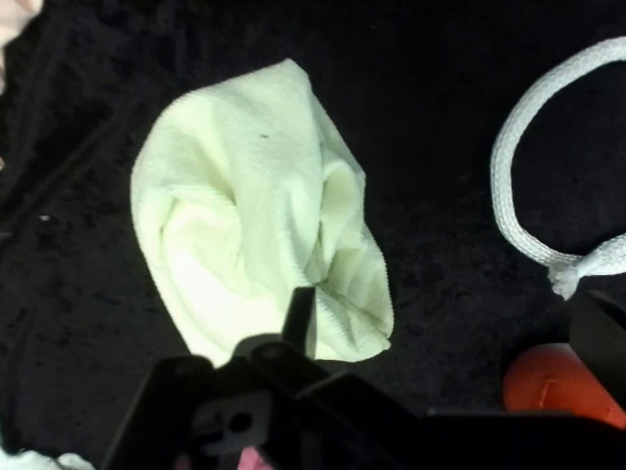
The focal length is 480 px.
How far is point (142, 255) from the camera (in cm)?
33.8
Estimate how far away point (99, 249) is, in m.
0.336
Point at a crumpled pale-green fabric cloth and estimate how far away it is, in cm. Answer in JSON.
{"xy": [262, 209], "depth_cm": 26.8}
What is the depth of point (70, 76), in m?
0.298
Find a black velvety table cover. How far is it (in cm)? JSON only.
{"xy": [439, 162], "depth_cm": 32.8}
